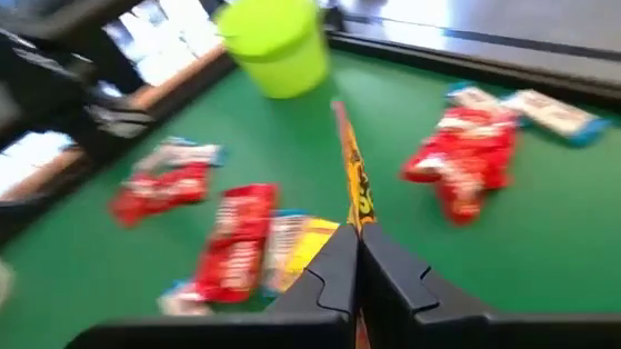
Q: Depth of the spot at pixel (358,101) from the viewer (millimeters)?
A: I'd estimate 465 mm.
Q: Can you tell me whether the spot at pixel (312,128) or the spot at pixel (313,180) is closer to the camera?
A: The spot at pixel (313,180) is the nearer one.
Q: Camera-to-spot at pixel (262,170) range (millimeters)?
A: About 439 mm from the camera.
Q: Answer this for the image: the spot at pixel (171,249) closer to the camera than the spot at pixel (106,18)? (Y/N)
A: Y
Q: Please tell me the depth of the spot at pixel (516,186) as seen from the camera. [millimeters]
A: 302 mm from the camera.
